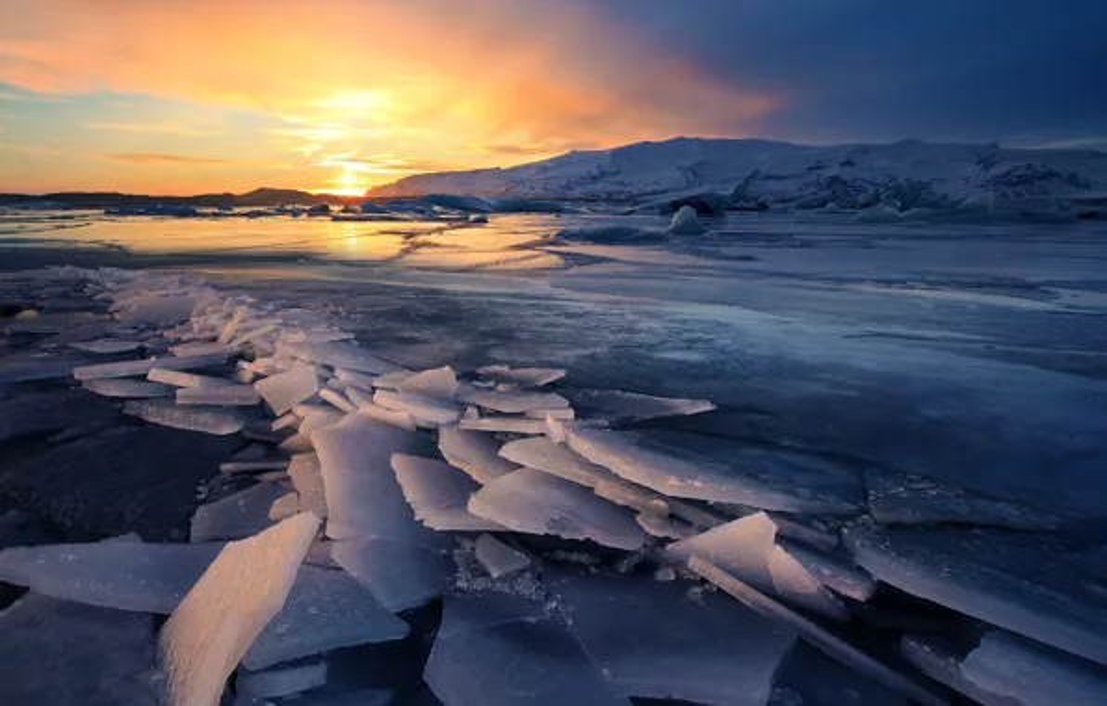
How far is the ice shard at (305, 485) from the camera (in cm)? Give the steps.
Edges: (304, 452), (321, 517)
Physical size ≈ 15.2 cm
Size in pixels = √((321 - 304)² + (517 - 452)²) = 67 px
Focal length ≈ 660 px
Depth = focal length × physical size / size in pixels = 660 × 15.2 / 67 = 149.7 cm
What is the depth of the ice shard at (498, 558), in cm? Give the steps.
Edges: (475, 540), (525, 569)
Physical size ≈ 10.2 cm
Size in pixels = √((525 - 475)² + (569 - 540)²) = 58 px
Depth = focal length × physical size / size in pixels = 660 × 10.2 / 58 = 116.1 cm
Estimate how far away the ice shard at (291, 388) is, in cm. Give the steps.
Edges: (263, 400), (317, 373)
Physical size ≈ 18.9 cm
Size in pixels = √((317 - 263)² + (400 - 373)²) = 60 px
Depth = focal length × physical size / size in pixels = 660 × 18.9 / 60 = 207.9 cm
